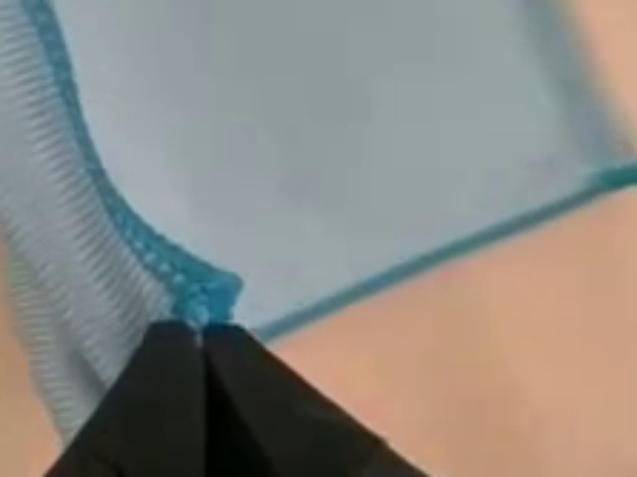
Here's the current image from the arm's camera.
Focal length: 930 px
### Depth to the surface at <261, 41>, please.
0.335 m.

### closest to cam between the surface at <164, 407> and the surface at <544, 372>?
The surface at <164, 407>.

### camera-to-surface at <624, 261> minus camera-to-surface at <332, 418>?
0.281 m.

### The surface at <587, 201> is how far from the camera?
0.362 m.

### dist the surface at <544, 372> to the surface at <332, 418>?
0.288 m.

### What's the 3D distance the surface at <152, 149> to the surface at <624, 261>?
0.174 m.

